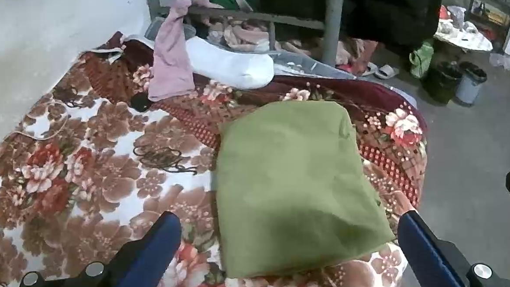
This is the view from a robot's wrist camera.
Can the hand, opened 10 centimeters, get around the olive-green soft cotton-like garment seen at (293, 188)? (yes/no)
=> no
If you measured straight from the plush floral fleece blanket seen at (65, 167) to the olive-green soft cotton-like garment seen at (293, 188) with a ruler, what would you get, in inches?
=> 26.6 inches
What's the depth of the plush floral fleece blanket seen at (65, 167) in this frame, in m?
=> 0.592 meters
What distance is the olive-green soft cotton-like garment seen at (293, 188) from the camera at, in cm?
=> 51.3 centimeters
